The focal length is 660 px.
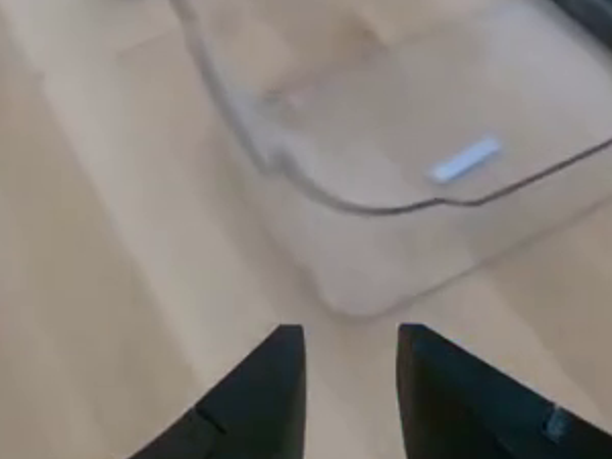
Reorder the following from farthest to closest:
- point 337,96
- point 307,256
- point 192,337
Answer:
point 337,96, point 307,256, point 192,337

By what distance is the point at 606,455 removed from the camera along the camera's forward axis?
6.4 centimetres

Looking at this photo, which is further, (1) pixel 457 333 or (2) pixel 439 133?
(2) pixel 439 133

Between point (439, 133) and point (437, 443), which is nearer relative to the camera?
point (437, 443)

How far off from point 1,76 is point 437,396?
365mm

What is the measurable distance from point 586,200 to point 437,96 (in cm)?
9.7

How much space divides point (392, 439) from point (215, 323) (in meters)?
0.092

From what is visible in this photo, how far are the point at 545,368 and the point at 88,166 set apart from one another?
243 millimetres

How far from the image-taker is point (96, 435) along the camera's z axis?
27.0 cm

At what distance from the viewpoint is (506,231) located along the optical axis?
328 mm

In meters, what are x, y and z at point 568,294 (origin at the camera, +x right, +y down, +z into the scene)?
(0.121, 0.030, 0.311)

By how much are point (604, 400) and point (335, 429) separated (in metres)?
0.116

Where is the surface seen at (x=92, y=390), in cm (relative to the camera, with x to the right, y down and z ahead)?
(-9.2, 6.9, 28.0)

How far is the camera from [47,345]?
290 mm

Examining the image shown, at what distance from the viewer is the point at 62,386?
0.920 ft

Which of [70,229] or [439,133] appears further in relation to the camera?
[439,133]

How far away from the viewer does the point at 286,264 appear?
31.5 cm

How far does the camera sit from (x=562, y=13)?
412 mm

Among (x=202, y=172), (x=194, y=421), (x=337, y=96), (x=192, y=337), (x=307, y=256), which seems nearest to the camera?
(x=194, y=421)

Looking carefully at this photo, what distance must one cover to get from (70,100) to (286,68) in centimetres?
12.4

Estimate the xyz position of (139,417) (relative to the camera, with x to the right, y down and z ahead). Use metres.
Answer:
(-0.070, 0.079, 0.275)

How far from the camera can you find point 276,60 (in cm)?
38.7

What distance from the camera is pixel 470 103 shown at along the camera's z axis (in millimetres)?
372
